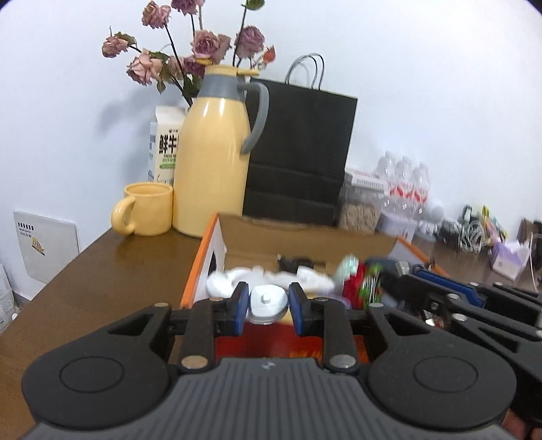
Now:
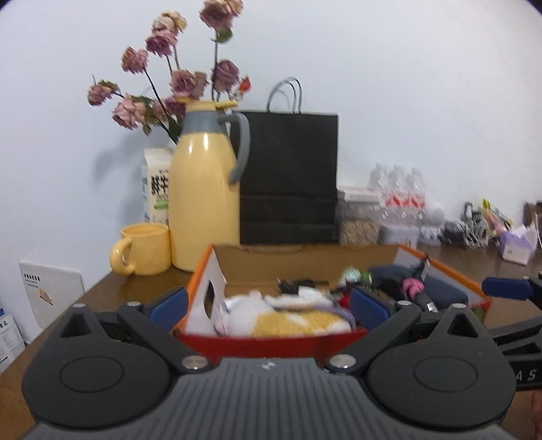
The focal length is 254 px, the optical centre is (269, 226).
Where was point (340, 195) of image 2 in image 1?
[347, 178]
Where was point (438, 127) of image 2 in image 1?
[453, 127]
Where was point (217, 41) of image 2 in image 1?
[246, 6]
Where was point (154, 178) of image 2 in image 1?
[163, 136]
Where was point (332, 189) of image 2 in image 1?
[340, 171]
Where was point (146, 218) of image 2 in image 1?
[150, 176]
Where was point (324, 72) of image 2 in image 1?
[349, 53]
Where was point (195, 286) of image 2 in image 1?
[201, 261]
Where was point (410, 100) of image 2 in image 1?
[430, 96]
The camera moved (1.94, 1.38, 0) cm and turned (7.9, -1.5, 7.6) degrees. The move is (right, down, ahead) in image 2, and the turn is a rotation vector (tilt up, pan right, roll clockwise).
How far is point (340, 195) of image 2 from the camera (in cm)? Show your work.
Match in image 1: (347, 178)
Lens distortion: small
Corrected for the turn = (347, 178) rotated by (-7.9, 1.5, -7.6) degrees = (348, 203)
Shift in x = 348 - 340 = 8 px, too small to triangulate
Depth ~ 56.1 cm
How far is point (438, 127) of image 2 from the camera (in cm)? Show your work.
Match in image 1: (453, 127)
Lens distortion: too large to triangulate
Depth ~ 66.4 cm
